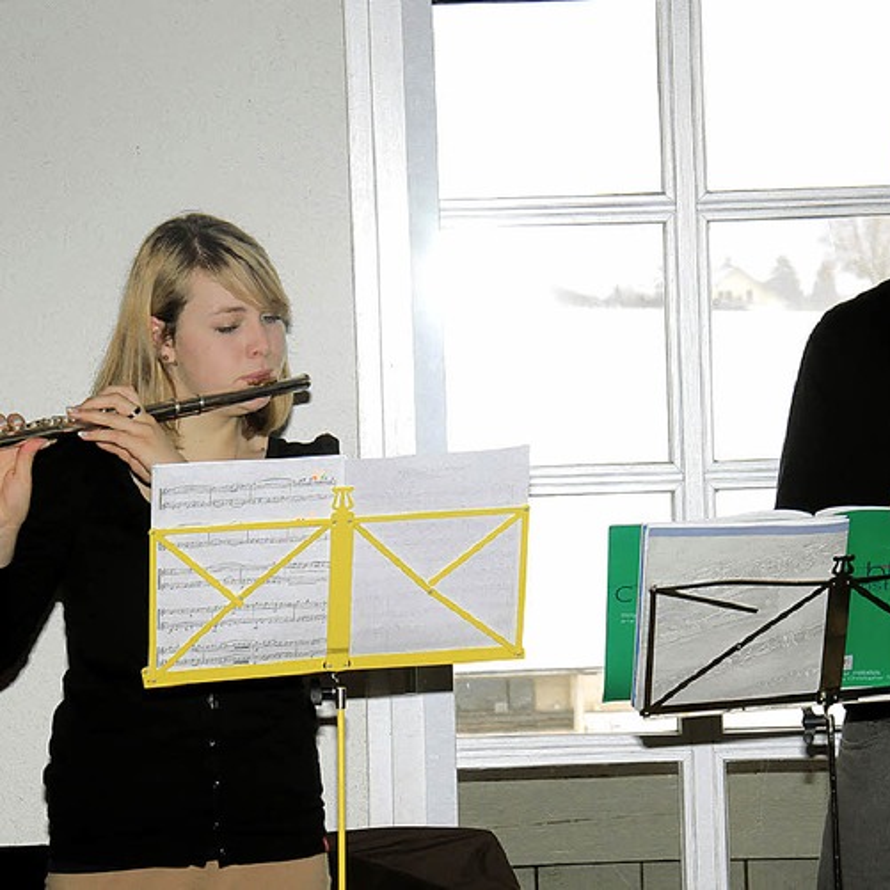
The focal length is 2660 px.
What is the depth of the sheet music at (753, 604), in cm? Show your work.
Edge pixels: (637, 619), (827, 619)
Physical size ~ 22.3 cm
Size in pixels = 827 - 637 = 190 px
Depth = focal length * physical size / size in pixels = 2660 * 22.3 / 190 = 312.2 cm
